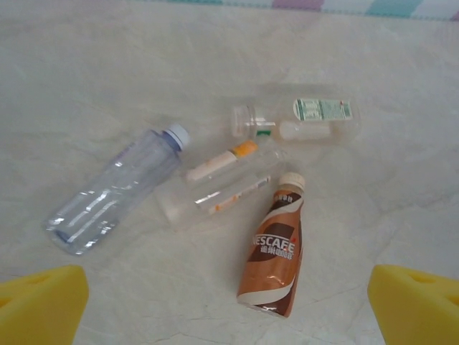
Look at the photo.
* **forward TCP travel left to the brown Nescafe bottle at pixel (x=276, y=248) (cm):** 16
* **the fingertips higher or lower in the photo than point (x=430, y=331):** higher
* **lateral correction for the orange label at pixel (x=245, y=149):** right
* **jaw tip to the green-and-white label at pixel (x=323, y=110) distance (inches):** 12
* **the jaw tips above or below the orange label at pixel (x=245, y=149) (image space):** below
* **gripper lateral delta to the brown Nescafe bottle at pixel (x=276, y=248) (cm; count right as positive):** +5
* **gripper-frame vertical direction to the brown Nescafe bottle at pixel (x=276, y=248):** down
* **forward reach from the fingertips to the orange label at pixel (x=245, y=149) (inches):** 9
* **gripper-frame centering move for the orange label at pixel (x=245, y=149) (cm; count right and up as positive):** +2, -5
